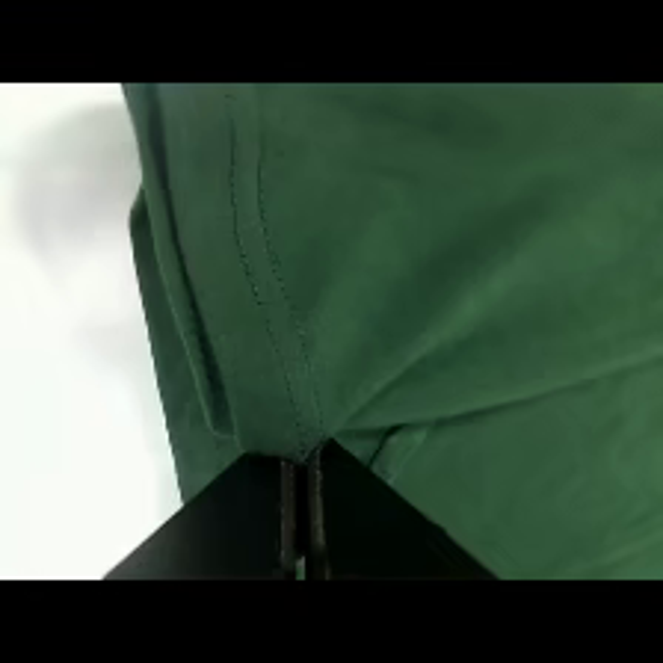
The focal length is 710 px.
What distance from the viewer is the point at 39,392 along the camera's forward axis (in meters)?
0.182

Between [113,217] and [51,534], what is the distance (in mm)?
90

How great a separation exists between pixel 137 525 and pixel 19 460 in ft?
0.133

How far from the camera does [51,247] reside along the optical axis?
171 mm

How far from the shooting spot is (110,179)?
0.173m

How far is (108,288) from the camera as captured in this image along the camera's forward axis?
18.1 centimetres

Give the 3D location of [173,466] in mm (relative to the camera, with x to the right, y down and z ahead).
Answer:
(-39, 35, 204)

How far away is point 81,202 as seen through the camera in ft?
0.562

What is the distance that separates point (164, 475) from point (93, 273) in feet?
0.208

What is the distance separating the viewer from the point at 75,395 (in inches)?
7.33

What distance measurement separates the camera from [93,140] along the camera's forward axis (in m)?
0.168

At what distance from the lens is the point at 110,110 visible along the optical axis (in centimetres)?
16.7

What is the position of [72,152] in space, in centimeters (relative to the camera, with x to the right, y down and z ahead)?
(-5.6, -4.5, 16.7)

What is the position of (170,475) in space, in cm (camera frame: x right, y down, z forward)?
(-4.0, 3.8, 20.5)

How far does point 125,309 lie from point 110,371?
0.018m

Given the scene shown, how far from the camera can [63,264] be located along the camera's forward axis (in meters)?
0.174

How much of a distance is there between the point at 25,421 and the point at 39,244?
47 millimetres

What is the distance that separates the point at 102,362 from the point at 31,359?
0.058 ft
